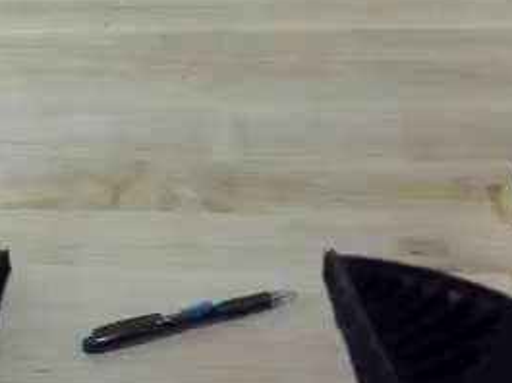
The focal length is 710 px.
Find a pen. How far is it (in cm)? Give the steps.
Location: (147, 327)
Opposite edges: (82, 344), (290, 292)
Span in the image = sqrt((290 - 82)^2 + (344 - 292)^2) = 214 px
True span ≈ 14.2 cm
Distance = focal length * true span / span in the image = 710 * 14.2 / 214 = 47.1 cm
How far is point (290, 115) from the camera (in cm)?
56.0
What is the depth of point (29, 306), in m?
0.49
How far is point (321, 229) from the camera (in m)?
0.50
